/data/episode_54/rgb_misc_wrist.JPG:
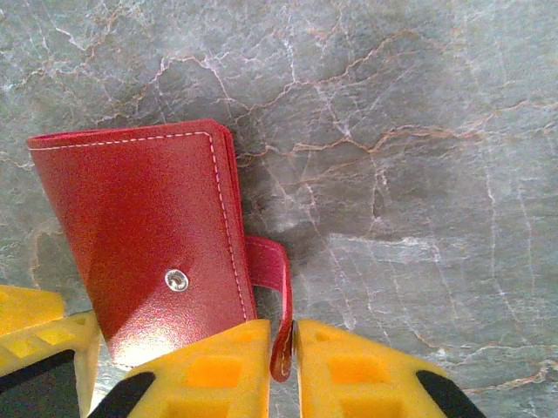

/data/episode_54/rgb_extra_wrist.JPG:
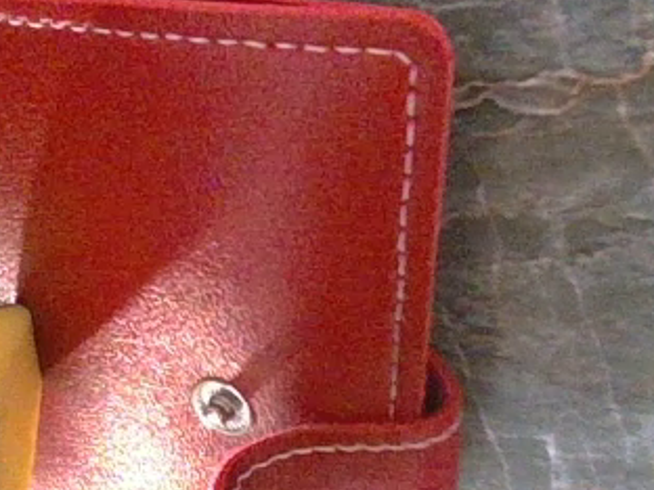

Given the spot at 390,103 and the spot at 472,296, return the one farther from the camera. the spot at 472,296
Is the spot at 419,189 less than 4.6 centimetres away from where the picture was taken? no
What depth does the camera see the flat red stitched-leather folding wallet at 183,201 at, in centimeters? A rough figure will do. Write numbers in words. nine centimetres
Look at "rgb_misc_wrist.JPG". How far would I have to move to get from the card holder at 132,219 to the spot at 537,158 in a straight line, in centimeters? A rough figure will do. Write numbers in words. thirteen centimetres
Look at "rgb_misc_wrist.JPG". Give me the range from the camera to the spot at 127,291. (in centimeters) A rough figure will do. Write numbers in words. thirteen centimetres
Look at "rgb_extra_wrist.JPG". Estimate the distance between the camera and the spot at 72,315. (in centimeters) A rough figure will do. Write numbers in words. eleven centimetres
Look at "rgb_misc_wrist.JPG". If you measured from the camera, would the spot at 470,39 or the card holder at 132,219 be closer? the spot at 470,39
